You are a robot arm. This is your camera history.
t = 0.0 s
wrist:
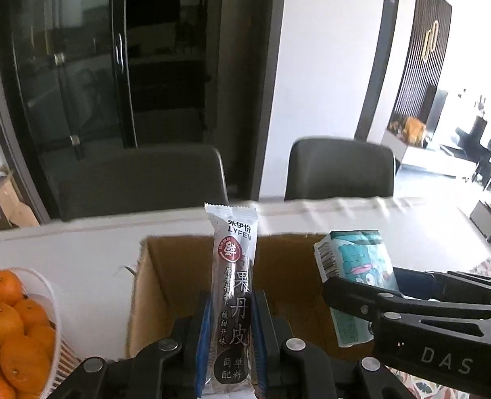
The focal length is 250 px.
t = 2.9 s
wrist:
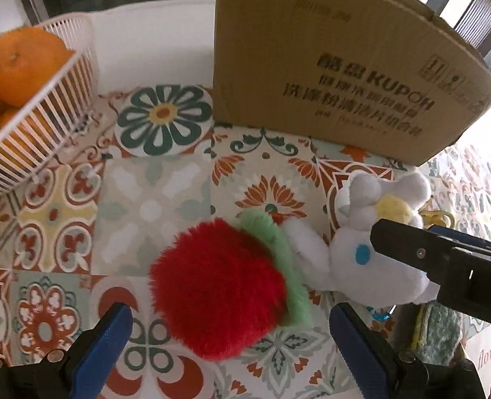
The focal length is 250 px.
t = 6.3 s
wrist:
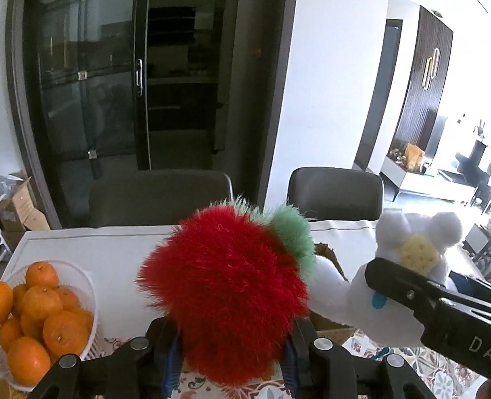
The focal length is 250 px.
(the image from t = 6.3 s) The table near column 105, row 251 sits forty-nine centimetres from the camera.
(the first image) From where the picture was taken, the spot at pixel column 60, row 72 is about ninety-one centimetres away.
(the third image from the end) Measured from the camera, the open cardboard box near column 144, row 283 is twenty-one centimetres away.
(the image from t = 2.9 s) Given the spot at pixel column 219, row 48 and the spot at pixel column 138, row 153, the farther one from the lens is the spot at pixel column 138, row 153.
